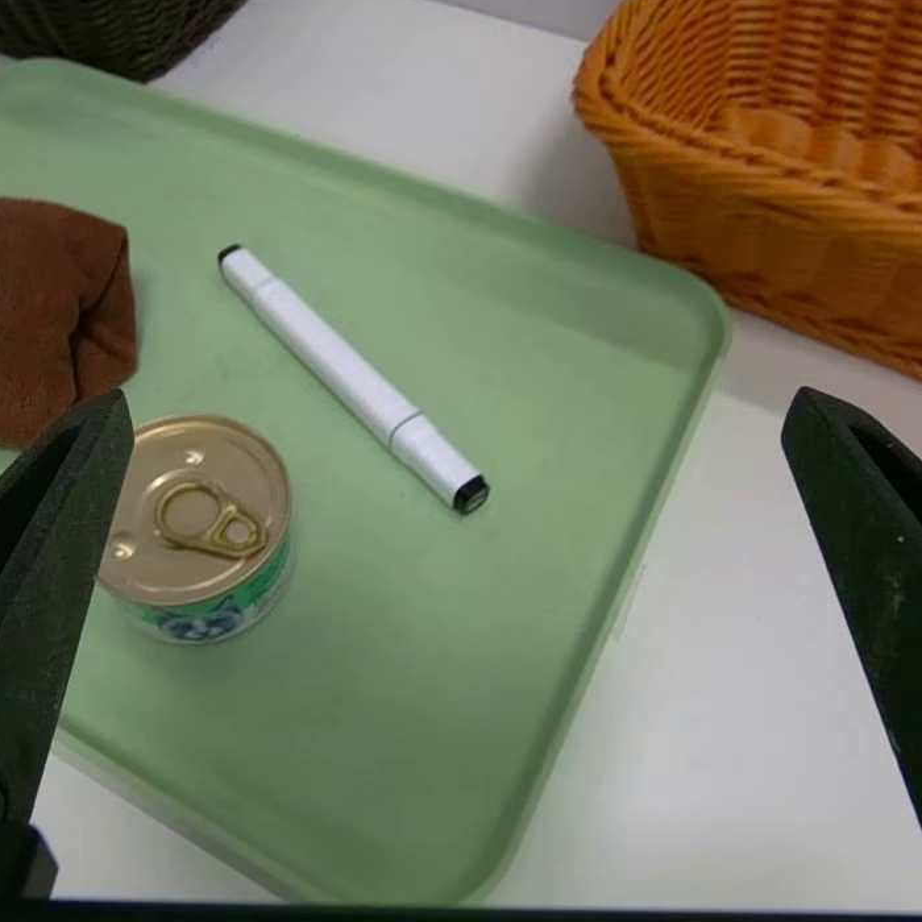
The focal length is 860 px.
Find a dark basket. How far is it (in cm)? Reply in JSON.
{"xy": [119, 21], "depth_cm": 40.2}
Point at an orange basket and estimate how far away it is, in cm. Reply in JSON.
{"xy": [916, 146], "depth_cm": 38.7}
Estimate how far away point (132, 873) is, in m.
0.232
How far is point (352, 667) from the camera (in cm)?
26.5
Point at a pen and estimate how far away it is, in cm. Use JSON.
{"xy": [358, 386], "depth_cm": 30.9}
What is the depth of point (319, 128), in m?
0.425
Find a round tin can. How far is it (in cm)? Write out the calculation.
Position in the image: (195, 564)
Edges: (175, 642), (235, 422)
Apparent size = sqrt((235 - 175)^2 + (642 - 422)^2) = 228 px
Physical size ≈ 7.0 cm
Distance from the camera = focal length * physical size / apparent size = 860 * 7.0 / 228 = 26.4 cm
